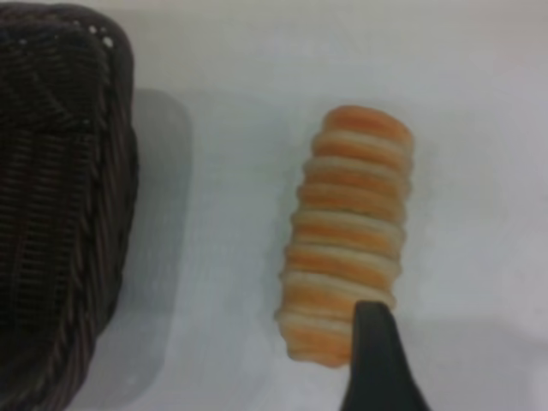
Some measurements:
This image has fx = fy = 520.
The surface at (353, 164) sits 0.282 m from the camera.
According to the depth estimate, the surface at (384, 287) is 0.268 m from the camera.
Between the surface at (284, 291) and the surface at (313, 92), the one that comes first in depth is the surface at (284, 291).
